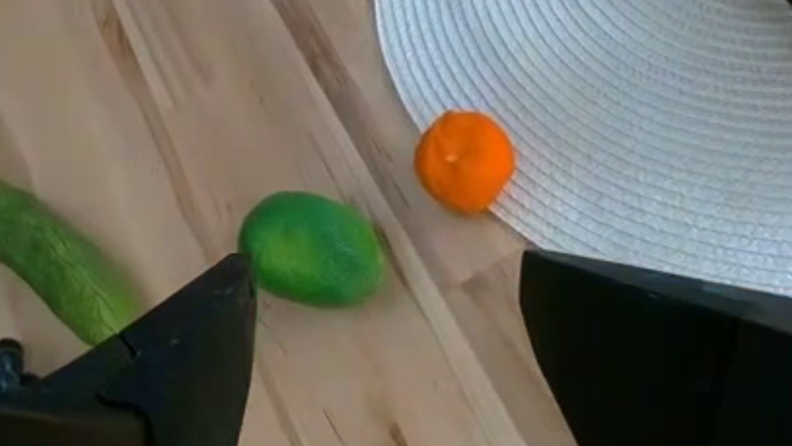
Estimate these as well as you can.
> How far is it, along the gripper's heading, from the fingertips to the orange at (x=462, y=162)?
Around 5.9in to go.
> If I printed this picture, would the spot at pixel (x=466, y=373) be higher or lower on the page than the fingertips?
The spot at pixel (x=466, y=373) is lower in the picture.
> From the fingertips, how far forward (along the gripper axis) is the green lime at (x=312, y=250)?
5.4in in the pointing direction.
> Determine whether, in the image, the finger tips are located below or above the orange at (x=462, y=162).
The finger tips appear below the orange at (x=462, y=162) in the image.
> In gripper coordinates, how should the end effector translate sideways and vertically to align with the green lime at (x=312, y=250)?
The alignment correction needed for the green lime at (x=312, y=250) in the tool frame is 0.8in to the left and 2.7in down.
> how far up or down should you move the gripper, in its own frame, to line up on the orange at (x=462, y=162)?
The TCP, moving up or down in the end effector's frame to center on the orange at (x=462, y=162), needs to go 1.3in down.
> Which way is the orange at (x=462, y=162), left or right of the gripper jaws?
Should be right.
